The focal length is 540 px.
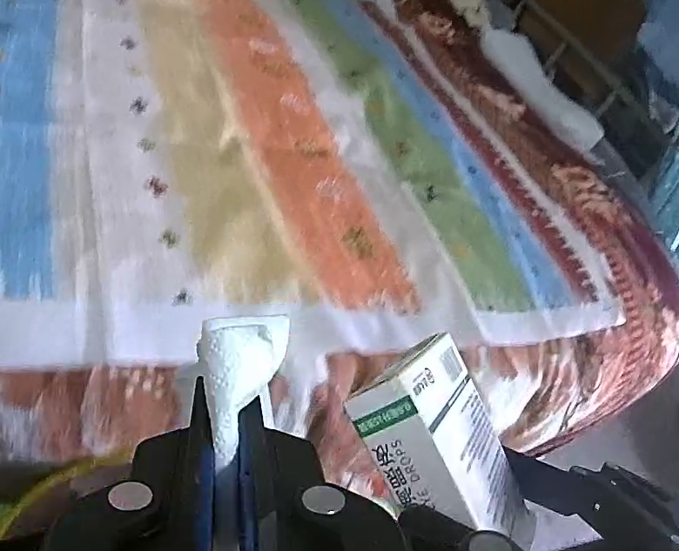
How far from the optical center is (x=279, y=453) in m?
0.095

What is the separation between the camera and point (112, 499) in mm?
73

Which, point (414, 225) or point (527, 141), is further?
point (527, 141)

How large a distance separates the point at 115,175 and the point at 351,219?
0.759 ft

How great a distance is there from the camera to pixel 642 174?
1033 millimetres

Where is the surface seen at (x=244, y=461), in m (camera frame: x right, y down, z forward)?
(-0.016, 0.034, 0.093)

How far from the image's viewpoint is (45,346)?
10.97 inches

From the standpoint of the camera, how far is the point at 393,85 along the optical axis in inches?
31.38

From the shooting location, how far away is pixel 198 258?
377mm

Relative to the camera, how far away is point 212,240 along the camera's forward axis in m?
0.394

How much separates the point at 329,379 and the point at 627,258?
0.660 meters

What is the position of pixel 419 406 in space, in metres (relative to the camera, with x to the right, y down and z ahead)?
(0.026, 0.041, 0.165)

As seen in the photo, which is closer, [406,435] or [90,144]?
[406,435]

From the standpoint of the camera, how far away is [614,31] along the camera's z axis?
1.044 m

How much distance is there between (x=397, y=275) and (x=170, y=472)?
0.429 metres

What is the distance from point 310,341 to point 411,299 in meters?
0.138

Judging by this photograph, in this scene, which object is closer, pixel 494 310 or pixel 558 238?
pixel 494 310

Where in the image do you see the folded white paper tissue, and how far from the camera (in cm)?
(240,380), 11.2 cm
